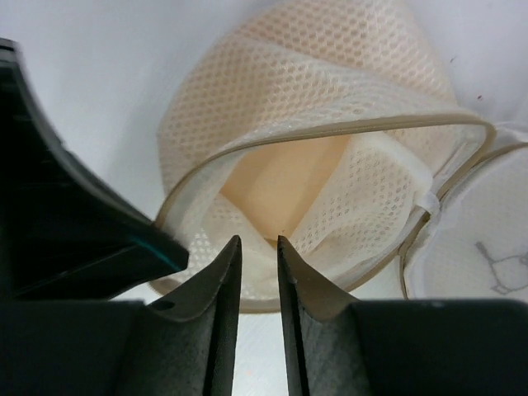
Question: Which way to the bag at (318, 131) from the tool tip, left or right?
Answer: right

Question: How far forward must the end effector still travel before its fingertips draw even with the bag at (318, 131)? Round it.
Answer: approx. 4 centimeters

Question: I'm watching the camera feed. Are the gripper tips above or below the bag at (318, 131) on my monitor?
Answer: below

